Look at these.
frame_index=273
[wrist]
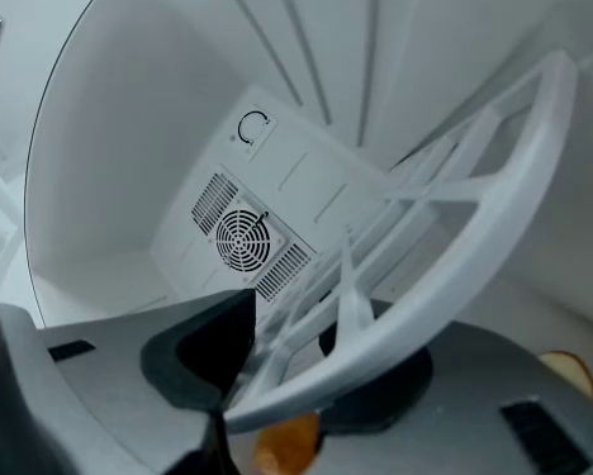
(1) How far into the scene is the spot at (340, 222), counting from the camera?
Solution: 21.0 centimeters.
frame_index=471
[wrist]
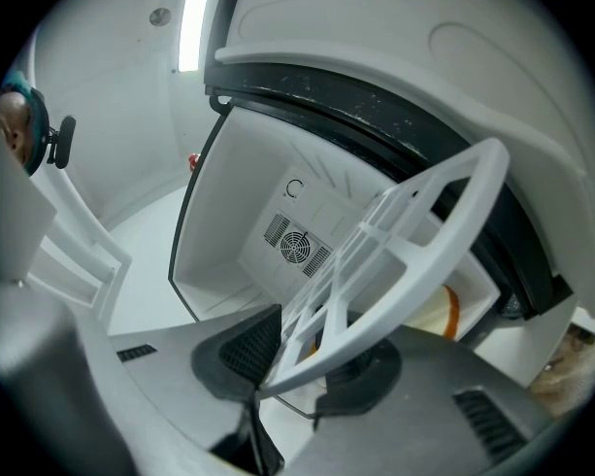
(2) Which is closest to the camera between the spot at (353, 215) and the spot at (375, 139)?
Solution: The spot at (375, 139).
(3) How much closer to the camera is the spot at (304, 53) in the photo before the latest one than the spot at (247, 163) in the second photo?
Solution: 17.6 centimeters.
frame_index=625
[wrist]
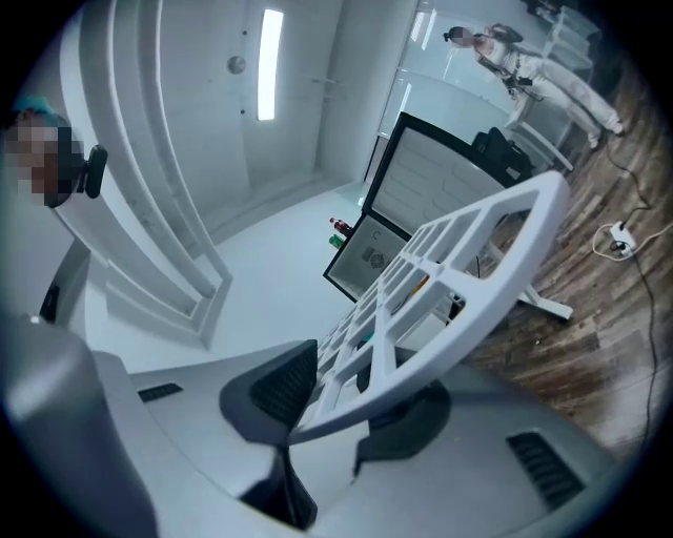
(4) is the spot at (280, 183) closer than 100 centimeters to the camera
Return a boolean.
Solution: False
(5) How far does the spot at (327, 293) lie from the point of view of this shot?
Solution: 143.7 centimeters.
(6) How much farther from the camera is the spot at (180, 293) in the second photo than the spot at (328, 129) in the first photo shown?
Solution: 9.1 centimeters.
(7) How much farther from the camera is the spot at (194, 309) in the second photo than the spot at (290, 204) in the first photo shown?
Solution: 3.7 centimeters.
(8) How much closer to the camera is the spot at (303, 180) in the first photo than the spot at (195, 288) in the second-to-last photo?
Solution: 8.5 centimeters.
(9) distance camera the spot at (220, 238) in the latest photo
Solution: 164.4 centimeters.
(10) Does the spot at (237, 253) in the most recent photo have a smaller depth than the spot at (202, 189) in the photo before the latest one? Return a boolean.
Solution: False
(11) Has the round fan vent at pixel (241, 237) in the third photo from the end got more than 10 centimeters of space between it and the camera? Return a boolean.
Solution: True
